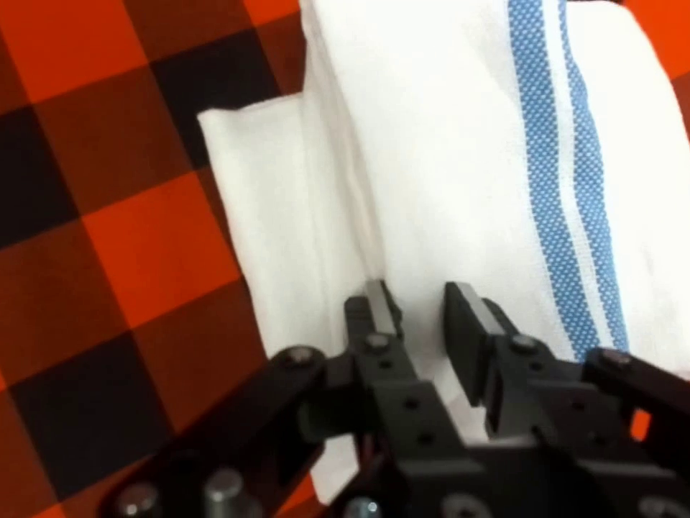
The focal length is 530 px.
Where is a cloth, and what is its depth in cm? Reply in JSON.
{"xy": [375, 191], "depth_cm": 15.5}
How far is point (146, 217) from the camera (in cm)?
17.9
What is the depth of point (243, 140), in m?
0.175
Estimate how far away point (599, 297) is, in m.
0.163
